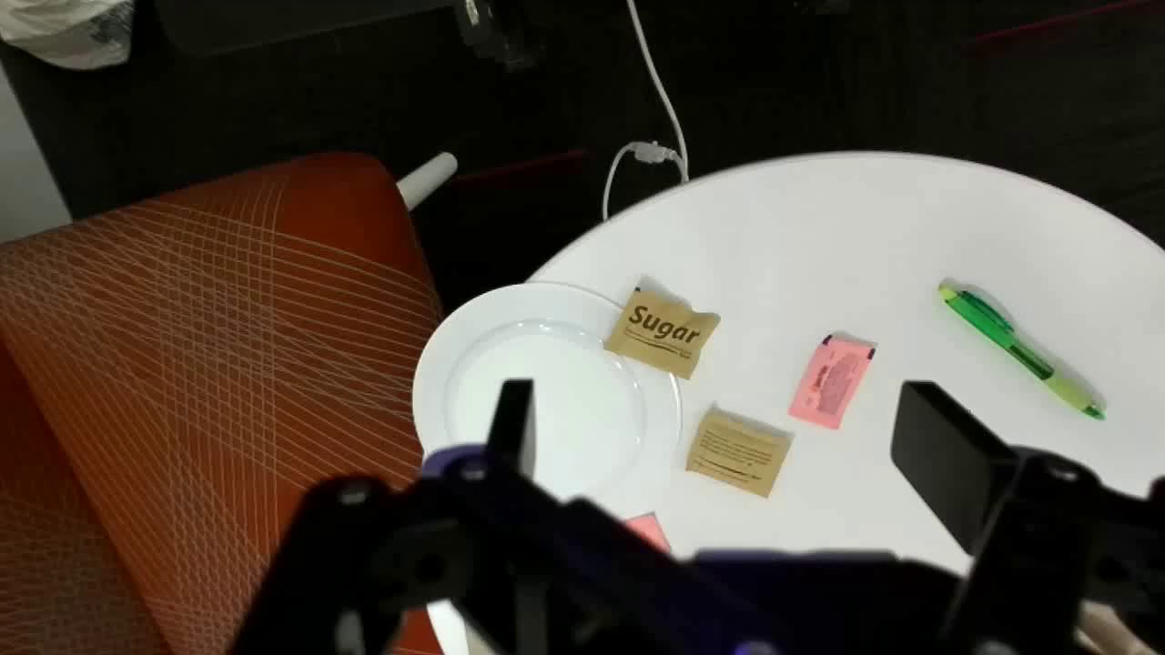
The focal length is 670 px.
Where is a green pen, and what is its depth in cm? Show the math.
Position in the image: (968, 306)
Edge pixels: (942, 284), (1104, 416)
Size in pixels = √((1104 - 942)² + (416 - 284)²) = 209 px
Physical size ≈ 13.7 cm
Depth = focal length × physical size / size in pixels = 670 × 13.7 / 209 = 43.9 cm
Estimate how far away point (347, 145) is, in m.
1.146
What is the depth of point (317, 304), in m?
0.744
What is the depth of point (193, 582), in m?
0.863
